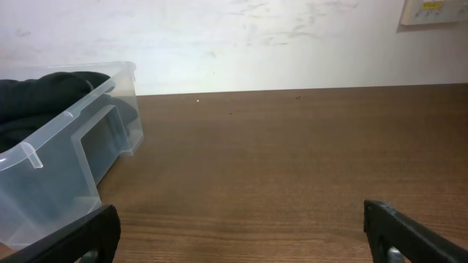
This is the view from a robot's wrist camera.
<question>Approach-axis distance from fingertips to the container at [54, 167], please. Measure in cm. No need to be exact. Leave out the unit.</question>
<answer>13</answer>
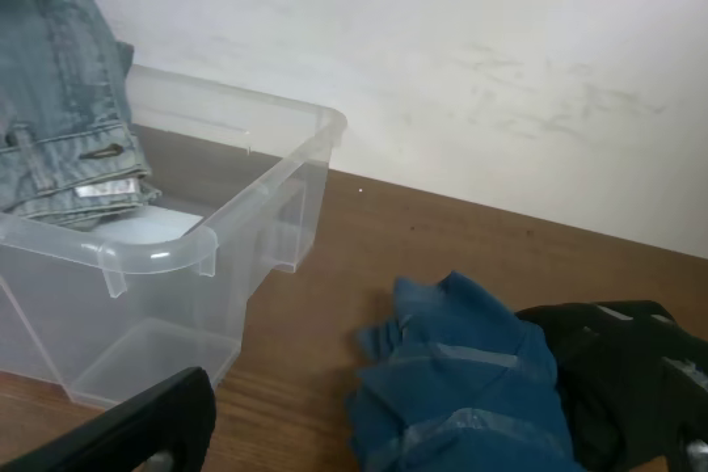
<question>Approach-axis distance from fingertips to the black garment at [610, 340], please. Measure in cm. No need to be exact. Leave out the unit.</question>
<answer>18</answer>
